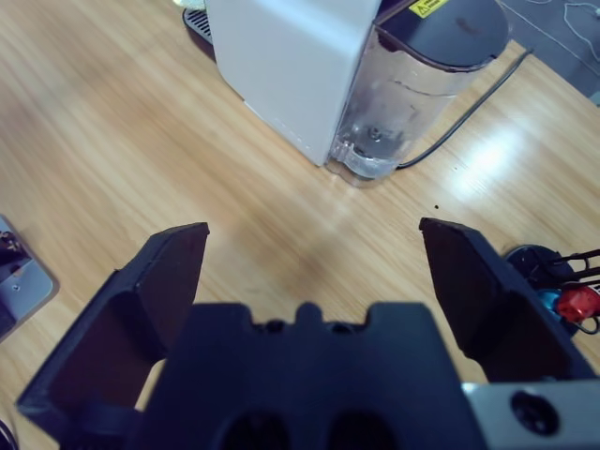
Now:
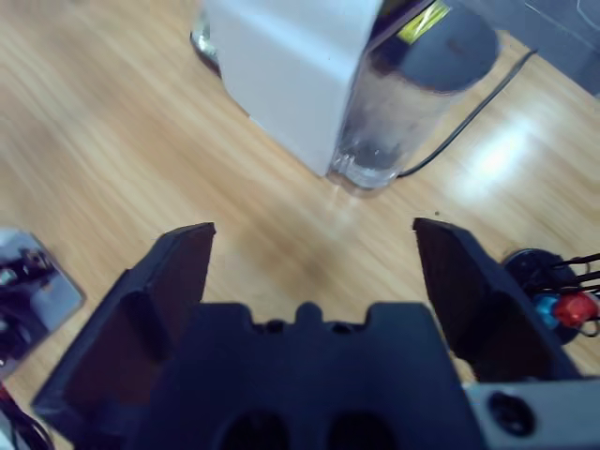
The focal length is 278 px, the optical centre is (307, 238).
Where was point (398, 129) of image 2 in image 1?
[405, 112]
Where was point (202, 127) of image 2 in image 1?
[193, 110]
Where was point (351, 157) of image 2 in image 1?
[350, 145]
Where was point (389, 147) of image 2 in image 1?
[392, 133]
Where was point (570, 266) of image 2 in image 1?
[569, 262]
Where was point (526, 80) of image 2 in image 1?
[522, 79]
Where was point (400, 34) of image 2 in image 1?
[412, 7]
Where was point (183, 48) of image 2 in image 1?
[175, 29]
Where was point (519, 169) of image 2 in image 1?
[517, 165]
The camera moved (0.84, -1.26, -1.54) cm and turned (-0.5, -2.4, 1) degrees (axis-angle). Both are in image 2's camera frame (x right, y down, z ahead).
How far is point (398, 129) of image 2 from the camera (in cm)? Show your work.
Same point in image 1: (405, 112)
Lens distortion: small
With the camera's turn undone = (405, 112) rotated by (0.5, 2.4, -1) degrees = (416, 105)
Disparity in y = 105 - 129 = -24 px
Pixels from centre = 105 - 238 = -133 px
Depth = (focal length * move down - pixels from centre * move ahead) / disparity = (278 * (-1.26) - (-133) * (-1.54)) / (-24) = (-350.28 - 204.82) / (-24) = -555.1 / (-24) = 23.1 cm
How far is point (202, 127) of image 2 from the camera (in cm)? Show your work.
Same point in image 1: (193, 110)
Lens distortion: small
With the camera's turn undone = (193, 110) rotated by (0.5, 2.4, -1) degrees = (204, 111)
Disparity in y = 111 - 127 = -16 px
Pixels from centre = 111 - 238 = -127 px
Depth = (focal length * move down - pixels from centre * move ahead) / disparity = (278 * (-1.26) - (-127) * (-1.54)) / (-16) = (-350.28 - 195.58) / (-16) = -545.86 / (-16) = 34.1 cm
